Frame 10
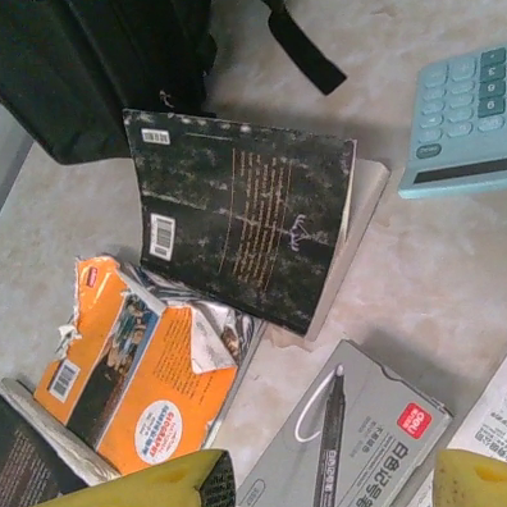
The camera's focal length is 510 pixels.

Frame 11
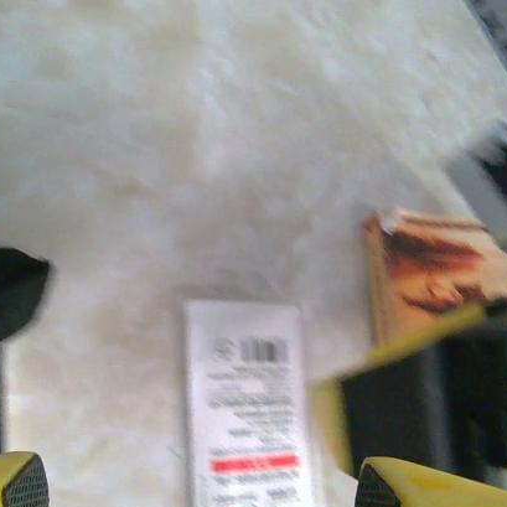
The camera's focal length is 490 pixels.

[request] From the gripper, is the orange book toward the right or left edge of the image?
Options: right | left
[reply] right
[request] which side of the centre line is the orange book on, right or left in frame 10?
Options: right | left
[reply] left
